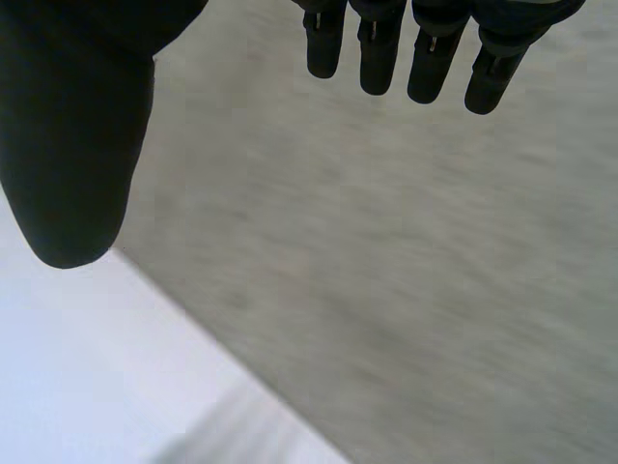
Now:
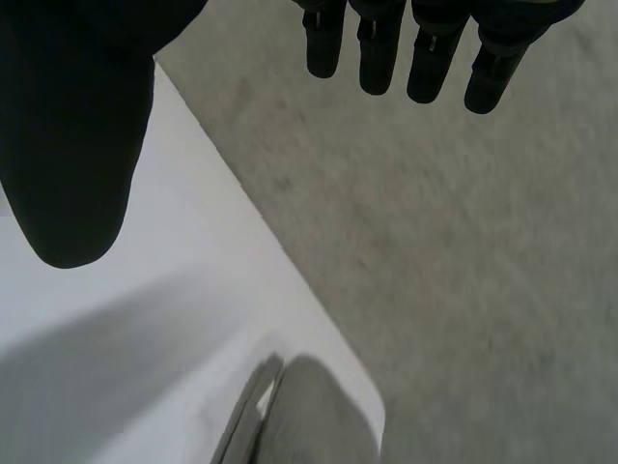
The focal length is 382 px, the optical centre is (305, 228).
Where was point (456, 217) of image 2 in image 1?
[456, 278]
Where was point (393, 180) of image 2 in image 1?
[362, 254]
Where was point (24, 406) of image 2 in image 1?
out of view
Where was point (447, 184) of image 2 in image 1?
[430, 239]
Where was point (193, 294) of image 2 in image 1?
out of view
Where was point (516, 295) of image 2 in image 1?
[574, 357]
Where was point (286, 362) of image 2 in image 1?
out of view
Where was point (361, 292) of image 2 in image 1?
[371, 411]
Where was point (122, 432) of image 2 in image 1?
out of view
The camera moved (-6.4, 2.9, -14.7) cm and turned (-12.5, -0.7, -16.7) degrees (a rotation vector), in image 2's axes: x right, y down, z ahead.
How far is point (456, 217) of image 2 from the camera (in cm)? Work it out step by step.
In image 1: (456, 278)
Lens distortion: small
With the camera's turn undone = (456, 278) rotated by (12.5, 0.7, 16.7) degrees = (450, 237)
Shift in y = 237 - 217 = 20 px
Pixels from centre = 237 - 228 = 9 px
Depth = (focal length * move down - pixels from centre * move ahead) / shift = (382 * 2.9 - 9 * (-14.7)) / 20 = (1107.8 - (-132.3)) / 20 = 1240.1 / 20 = 62.0 cm
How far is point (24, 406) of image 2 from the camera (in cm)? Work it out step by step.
In image 1: out of view, so can't triangulate
Depth by eye ≈ 23.3 cm
